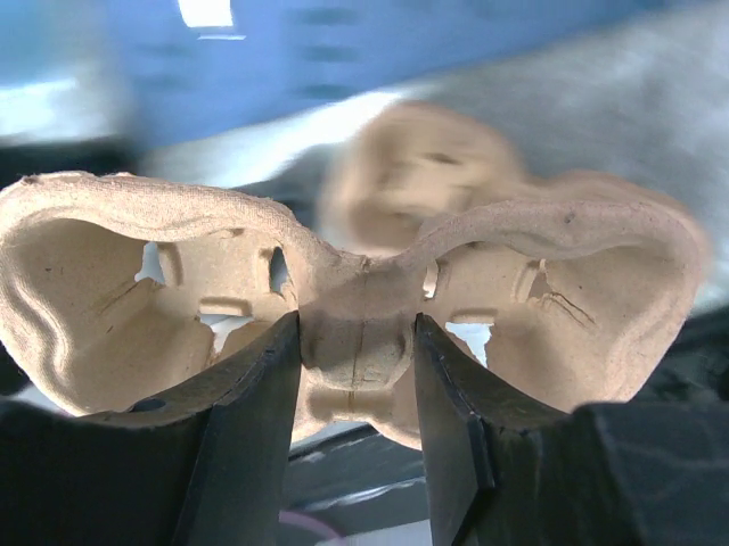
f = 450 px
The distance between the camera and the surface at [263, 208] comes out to 11.9 centimetres.
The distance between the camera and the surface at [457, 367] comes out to 9.7 centimetres.
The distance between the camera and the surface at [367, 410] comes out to 15.9 centimetres.
